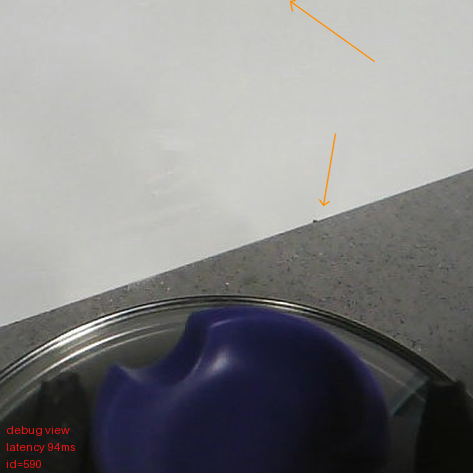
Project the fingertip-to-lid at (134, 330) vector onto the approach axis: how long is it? 0.086 m
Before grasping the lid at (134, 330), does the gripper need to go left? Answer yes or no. Yes
